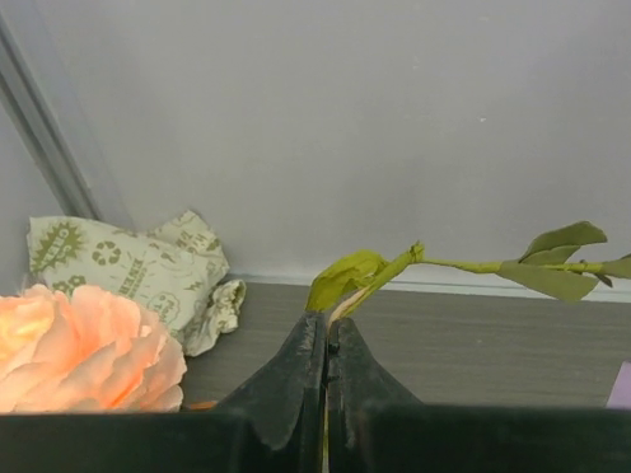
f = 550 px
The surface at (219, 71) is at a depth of 0.57 meters.
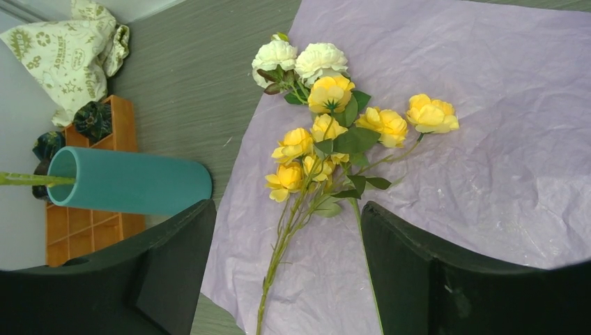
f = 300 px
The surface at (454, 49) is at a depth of 0.38 meters.
